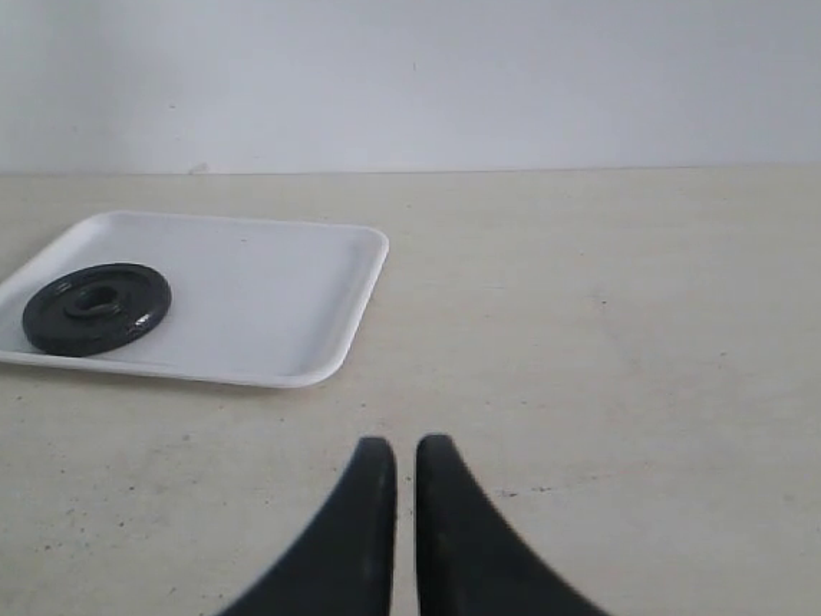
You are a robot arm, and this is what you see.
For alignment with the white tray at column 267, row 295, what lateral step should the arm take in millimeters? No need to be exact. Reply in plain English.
It comes to 97 mm left.
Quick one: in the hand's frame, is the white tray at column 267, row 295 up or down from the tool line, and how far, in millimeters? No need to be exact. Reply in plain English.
It's 104 mm down in the gripper's frame.
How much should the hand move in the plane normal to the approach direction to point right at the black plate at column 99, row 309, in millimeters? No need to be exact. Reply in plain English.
Shift 198 mm left and 99 mm down.
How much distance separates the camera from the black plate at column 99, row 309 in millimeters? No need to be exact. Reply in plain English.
Somewhere near 462 mm.
